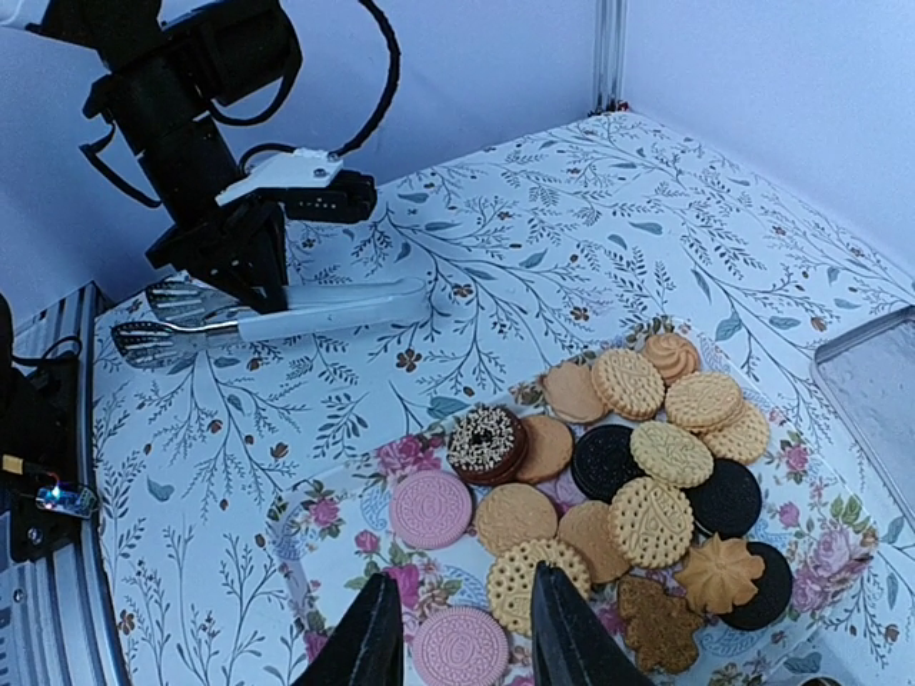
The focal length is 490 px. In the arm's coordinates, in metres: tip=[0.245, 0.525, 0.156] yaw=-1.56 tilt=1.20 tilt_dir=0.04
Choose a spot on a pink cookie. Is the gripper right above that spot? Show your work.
Pink cookie: pixel (461, 655)
Where the gripper would land: (490, 657)
Error right in the image ≈ -0.014 m
Error up in the image ≈ 0.001 m
Image right, in the arm's axes = (cos(yaw), sin(yaw)) = (cos(-1.56), sin(-1.56)) = (0.011, -1.000)
Image up, in the arm's axes = (-sin(yaw), cos(yaw)) = (1.000, 0.011)
Move = error right × image right + error up × image up = -0.014 × (0.011, -1.000) + 0.001 × (1.000, 0.011) = (0.001, 0.014) m
Target = tip + move = (0.245, 0.525) + (0.001, 0.014) = (0.246, 0.539) m
Distance to move = √(0.001² + 0.014²) = 0.014 m
Lined up (within 0.02 m)? 0.014 < 0.02, so yes
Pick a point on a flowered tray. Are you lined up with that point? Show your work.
Flowered tray: pixel (343, 529)
Where the gripper would land: (490, 657)
Error right in the image ≈ -0.077 m
Error up in the image ≈ 0.070 m
Image right, in the arm's axes = (cos(yaw), sin(yaw)) = (cos(-1.56), sin(-1.56)) = (0.011, -1.000)
Image up, in the arm's axes = (-sin(yaw), cos(yaw)) = (1.000, 0.011)
Move = error right × image right + error up × image up = -0.077 × (0.011, -1.000) + 0.070 × (1.000, 0.011) = (0.069, 0.078) m
Target = tip + move = (0.245, 0.525) + (0.069, 0.078) = (0.314, 0.603) m
Distance to move = √(0.069² + 0.078²) = 0.104 m
Lined up (within 0.02 m)? 0.104 ≥ 0.02, so no
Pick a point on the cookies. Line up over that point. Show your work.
Cookies: pixel (651, 458)
Where the gripper would land: (490, 657)
Error right in the image ≈ 0.085 m
Error up in the image ≈ 0.085 m
Image right, in the arm's axes = (cos(yaw), sin(yaw)) = (cos(-1.56), sin(-1.56)) = (0.011, -1.000)
Image up, in the arm's axes = (-sin(yaw), cos(yaw)) = (1.000, 0.011)
Move = error right × image right + error up × image up = 0.085 × (0.011, -1.000) + 0.085 × (1.000, 0.011) = (0.086, -0.084) m
Target = tip + move = (0.245, 0.525) + (0.086, -0.084) = (0.331, 0.441) m
Distance to move = √(0.086² + (-0.084)²) = 0.120 m
Lined up before the move (within 0.02 m)? 0.120 ≥ 0.02, so no
